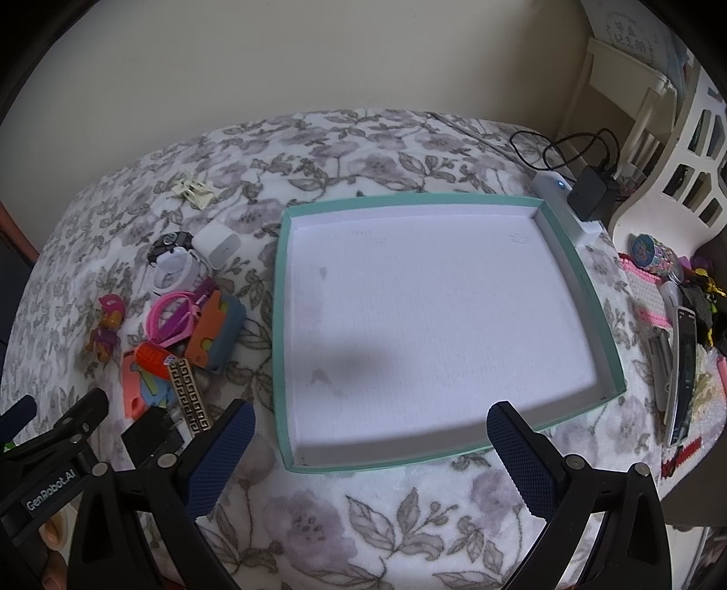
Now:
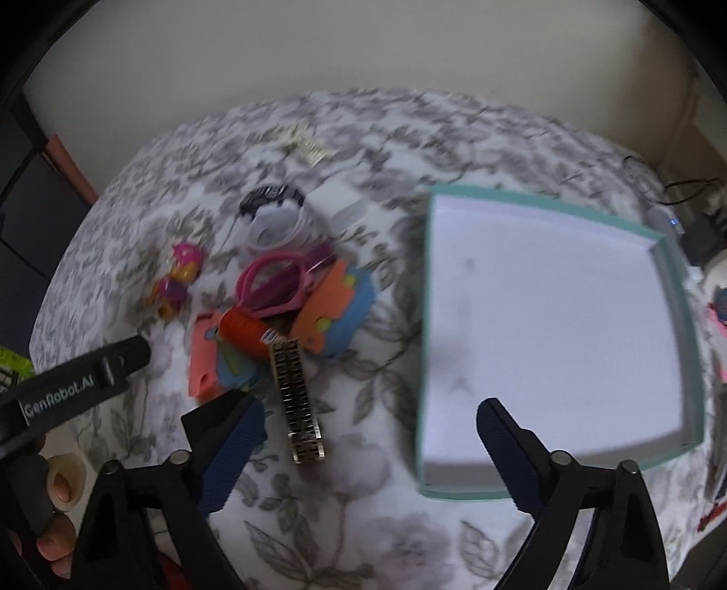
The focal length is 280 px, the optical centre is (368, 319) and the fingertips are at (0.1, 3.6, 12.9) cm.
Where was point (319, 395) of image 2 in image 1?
[214, 402]
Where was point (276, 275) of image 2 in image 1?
[176, 311]
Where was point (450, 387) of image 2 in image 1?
[309, 379]
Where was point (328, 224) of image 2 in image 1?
[208, 261]
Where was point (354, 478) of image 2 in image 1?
[249, 466]
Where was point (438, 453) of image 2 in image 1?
[309, 436]
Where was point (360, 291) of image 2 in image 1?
[230, 313]
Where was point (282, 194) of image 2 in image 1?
[175, 241]
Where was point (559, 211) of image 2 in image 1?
[416, 204]
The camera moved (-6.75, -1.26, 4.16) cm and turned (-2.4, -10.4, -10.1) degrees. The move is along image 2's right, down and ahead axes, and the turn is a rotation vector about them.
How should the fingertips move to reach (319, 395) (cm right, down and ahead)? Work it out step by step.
Same point in image 1: (214, 402)
Lens distortion: too large to triangulate
Depth by eye ≈ 18.8 cm
Right of the camera ≈ -3.4 cm
Down from the camera ≈ 5.3 cm
Offset = (right, down, depth) - fingertips = (-3.4, 5.3, 18.8) - (0.1, 3.6, 12.9) = (-3.5, 1.7, 5.9) cm
Between the fingers? no
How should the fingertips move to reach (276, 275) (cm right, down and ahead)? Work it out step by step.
Same point in image 1: (176, 311)
Lens distortion: too large to triangulate
Depth by eye ≈ 22.3 cm
Right of the camera ≈ -7.7 cm
Down from the camera ≈ -3.7 cm
Offset = (right, down, depth) - fingertips = (-7.7, -3.7, 22.3) - (0.1, 3.6, 12.9) = (-7.8, -7.3, 9.4) cm
Between the fingers? no
